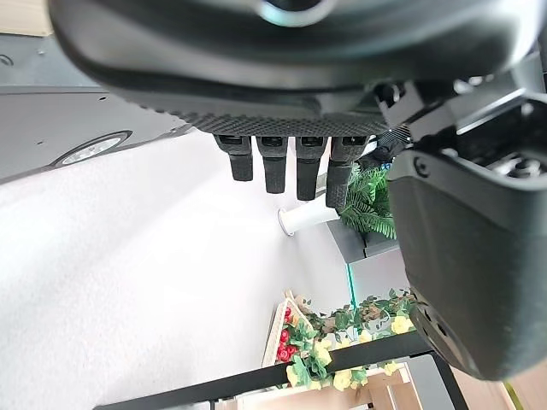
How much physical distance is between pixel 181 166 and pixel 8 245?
673 mm

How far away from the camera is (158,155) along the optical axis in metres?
1.013

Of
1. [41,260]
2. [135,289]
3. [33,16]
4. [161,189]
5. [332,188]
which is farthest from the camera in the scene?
[161,189]

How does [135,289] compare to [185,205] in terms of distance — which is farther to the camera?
[185,205]

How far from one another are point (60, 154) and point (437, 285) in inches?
28.26

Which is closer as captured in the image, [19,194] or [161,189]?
[19,194]

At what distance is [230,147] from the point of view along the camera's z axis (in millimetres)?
119

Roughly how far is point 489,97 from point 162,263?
3.025 ft

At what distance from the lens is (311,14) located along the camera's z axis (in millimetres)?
41

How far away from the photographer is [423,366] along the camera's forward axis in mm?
380

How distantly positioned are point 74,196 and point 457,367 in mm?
841

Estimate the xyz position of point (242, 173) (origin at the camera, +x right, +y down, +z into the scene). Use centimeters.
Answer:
(-2.6, -2.4, 15.3)

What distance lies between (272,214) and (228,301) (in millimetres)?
891

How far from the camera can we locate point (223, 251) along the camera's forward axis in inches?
46.04

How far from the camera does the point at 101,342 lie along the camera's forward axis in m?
0.593

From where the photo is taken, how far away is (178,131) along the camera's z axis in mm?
1064

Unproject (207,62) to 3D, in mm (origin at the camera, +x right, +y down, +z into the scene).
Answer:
(-14, -28, 47)

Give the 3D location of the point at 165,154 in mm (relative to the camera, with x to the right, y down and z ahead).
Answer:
(-489, -243, 1049)

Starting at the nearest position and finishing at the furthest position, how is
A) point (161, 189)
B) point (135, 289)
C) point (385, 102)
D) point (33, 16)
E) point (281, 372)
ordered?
point (385, 102) → point (33, 16) → point (281, 372) → point (135, 289) → point (161, 189)

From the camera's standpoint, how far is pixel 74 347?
545 millimetres

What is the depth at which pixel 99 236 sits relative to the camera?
2.252 feet

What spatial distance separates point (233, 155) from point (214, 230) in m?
1.084

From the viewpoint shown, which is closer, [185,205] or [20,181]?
[20,181]
